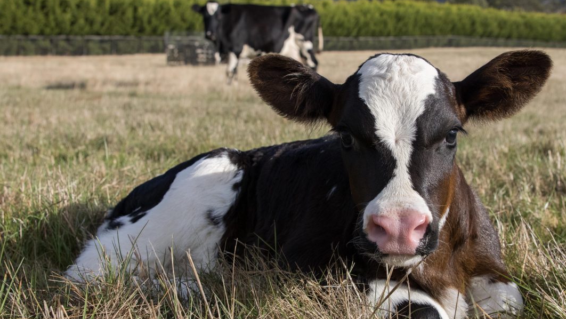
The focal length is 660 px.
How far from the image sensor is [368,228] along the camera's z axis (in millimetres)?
2292

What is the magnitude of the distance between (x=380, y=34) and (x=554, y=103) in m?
38.0

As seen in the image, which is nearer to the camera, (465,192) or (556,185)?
(465,192)

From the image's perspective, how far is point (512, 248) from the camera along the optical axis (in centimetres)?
318

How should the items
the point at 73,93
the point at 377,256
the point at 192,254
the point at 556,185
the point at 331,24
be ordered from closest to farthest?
1. the point at 377,256
2. the point at 192,254
3. the point at 556,185
4. the point at 73,93
5. the point at 331,24

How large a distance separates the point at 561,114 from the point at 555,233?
7409mm

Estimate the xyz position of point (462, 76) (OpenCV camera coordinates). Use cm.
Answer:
(550, -254, 2013)

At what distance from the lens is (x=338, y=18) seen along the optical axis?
152ft

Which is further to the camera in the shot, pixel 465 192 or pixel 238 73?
pixel 238 73

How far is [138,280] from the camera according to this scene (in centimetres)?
272

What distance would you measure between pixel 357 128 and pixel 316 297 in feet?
2.27

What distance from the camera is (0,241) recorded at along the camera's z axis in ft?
11.2

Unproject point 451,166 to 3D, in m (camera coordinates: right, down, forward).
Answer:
(0.70, 0.03, 2.70)

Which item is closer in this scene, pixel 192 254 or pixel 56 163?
pixel 192 254

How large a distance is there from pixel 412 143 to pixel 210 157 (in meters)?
1.59

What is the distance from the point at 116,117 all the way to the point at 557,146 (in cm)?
579

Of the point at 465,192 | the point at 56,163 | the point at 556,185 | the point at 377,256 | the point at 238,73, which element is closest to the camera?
the point at 377,256

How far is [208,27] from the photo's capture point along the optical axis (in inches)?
775

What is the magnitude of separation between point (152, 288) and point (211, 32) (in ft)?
57.2

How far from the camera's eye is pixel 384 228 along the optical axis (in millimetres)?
2252

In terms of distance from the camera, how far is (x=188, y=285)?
3100 millimetres

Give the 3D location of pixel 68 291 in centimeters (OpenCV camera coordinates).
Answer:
(-89, 55, 278)

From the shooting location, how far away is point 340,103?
9.76 feet
